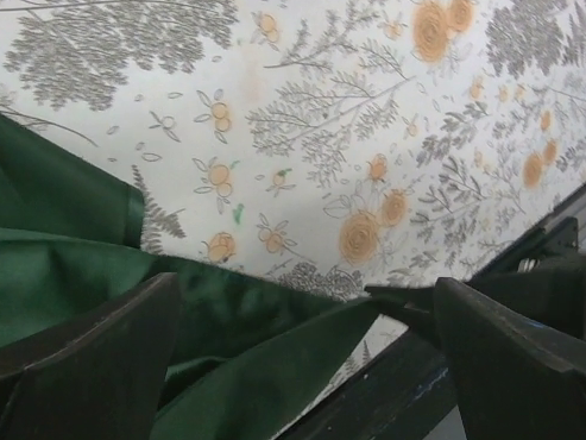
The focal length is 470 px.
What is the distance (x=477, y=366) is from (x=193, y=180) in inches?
7.75

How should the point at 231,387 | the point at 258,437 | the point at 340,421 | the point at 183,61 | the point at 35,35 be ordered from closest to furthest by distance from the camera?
the point at 35,35 < the point at 183,61 < the point at 231,387 < the point at 258,437 < the point at 340,421

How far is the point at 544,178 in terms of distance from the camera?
515mm

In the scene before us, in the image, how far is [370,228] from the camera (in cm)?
36.0

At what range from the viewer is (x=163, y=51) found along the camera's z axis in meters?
0.25

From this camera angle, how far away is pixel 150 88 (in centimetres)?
24.6

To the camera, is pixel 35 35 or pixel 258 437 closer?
pixel 35 35

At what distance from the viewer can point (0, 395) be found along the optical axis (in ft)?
0.21

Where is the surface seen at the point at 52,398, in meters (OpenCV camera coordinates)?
(-0.040, 0.030, 0.078)

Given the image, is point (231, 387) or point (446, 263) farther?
point (446, 263)

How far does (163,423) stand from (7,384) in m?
0.21

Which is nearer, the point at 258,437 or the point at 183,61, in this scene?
the point at 183,61

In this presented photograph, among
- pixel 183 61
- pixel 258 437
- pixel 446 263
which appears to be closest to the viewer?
pixel 183 61

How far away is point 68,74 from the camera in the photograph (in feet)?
0.73

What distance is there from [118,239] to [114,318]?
135 mm

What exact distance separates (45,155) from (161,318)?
4.89 inches

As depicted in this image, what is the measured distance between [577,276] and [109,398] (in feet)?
0.57

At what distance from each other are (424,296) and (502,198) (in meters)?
0.27

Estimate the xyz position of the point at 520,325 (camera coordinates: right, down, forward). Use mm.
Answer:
(49, 23, 98)

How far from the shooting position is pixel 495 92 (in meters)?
0.43

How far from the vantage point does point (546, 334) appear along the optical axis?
0.09 meters

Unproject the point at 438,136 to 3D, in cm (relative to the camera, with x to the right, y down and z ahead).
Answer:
(12.3, -7.1, 39.0)

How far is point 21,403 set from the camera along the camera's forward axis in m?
0.07
